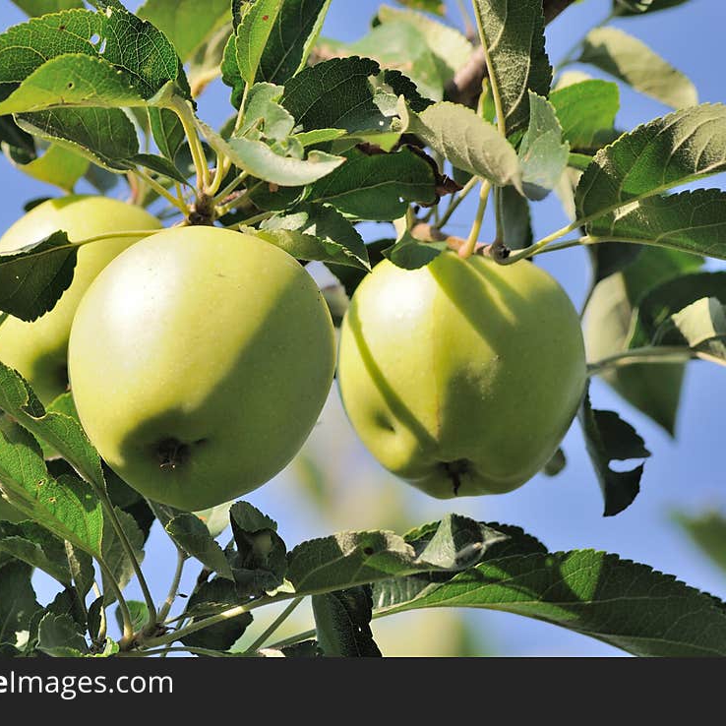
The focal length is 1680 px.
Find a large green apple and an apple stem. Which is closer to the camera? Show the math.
Large green apple: pixel (200, 364), depth ≈ 43.1 cm
Apple stem: pixel (476, 220), depth ≈ 50.8 cm
Comparison: 43.1 < 50.8
Answer: large green apple
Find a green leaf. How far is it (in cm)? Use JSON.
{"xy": [387, 556], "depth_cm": 45.9}
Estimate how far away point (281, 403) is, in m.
0.438
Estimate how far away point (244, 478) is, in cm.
44.8
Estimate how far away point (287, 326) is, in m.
0.441
